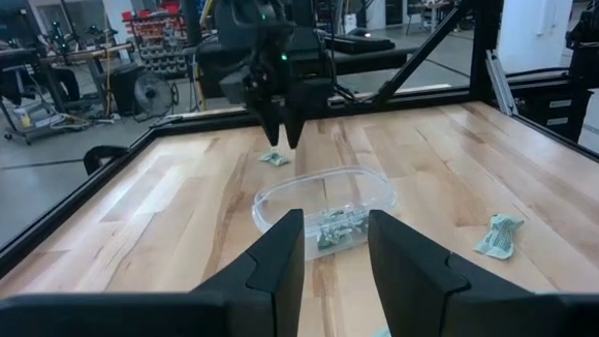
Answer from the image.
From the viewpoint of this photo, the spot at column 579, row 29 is 68.3 centimetres away.
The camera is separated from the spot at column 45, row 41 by 329.7 centimetres.
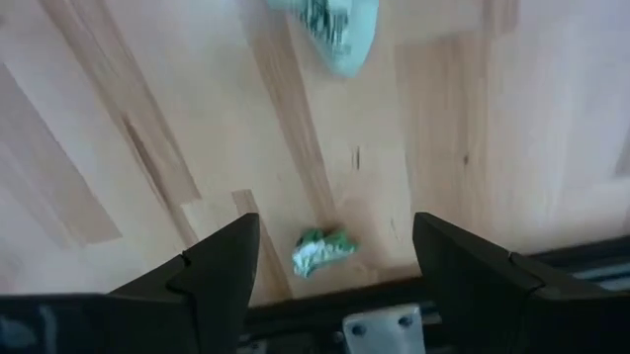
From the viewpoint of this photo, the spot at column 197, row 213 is 19.5 centimetres away.
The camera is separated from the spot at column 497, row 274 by 6.7 centimetres.
